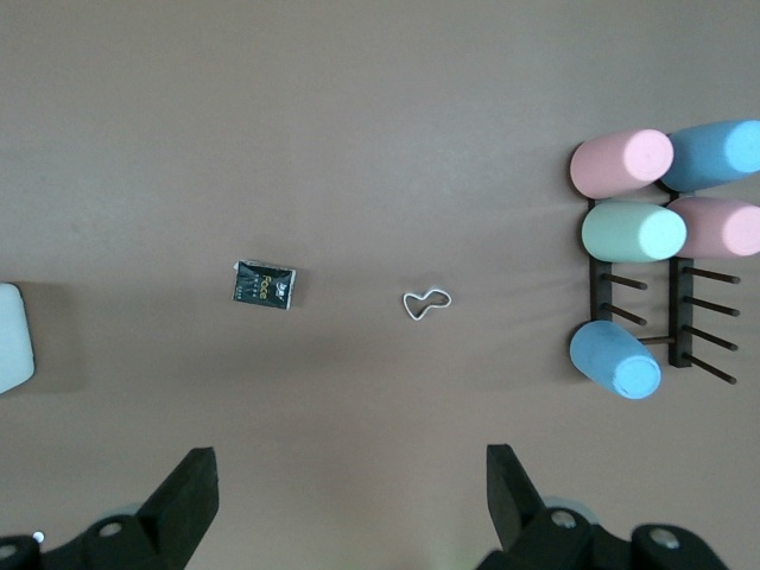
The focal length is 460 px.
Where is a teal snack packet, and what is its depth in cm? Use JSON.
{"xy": [263, 284], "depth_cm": 61.2}
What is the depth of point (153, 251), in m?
0.616
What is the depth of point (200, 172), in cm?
59.8
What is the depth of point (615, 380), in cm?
51.5
